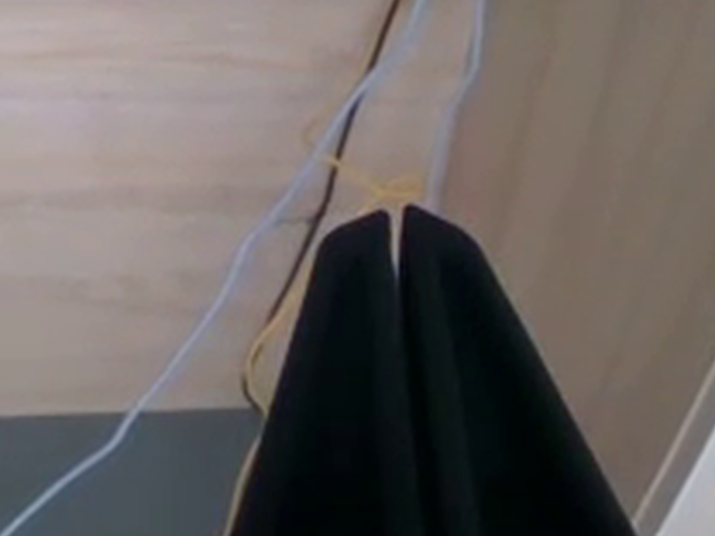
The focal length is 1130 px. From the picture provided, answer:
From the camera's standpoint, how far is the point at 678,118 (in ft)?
1.827

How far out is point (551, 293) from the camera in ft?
2.407

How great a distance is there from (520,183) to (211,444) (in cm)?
54.3

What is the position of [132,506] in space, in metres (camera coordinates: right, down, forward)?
(-0.229, 0.242, 1.141)

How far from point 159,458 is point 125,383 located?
0.285 ft

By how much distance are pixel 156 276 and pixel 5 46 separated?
0.913 feet

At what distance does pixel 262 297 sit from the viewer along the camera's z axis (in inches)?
44.21

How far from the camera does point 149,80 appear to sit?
92.7 cm

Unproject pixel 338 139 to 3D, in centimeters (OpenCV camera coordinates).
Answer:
(-1.9, -10.9, 98.6)

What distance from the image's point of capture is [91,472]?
116.1cm

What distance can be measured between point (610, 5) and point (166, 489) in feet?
2.361

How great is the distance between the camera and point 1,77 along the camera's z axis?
90.8 cm

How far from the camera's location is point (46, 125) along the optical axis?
94.7 cm

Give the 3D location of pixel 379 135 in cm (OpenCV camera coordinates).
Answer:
(1.6, -11.1, 98.2)

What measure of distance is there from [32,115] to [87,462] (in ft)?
1.312

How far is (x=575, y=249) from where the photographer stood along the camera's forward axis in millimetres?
692

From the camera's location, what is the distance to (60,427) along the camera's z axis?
1.193 m

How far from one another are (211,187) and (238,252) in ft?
0.288
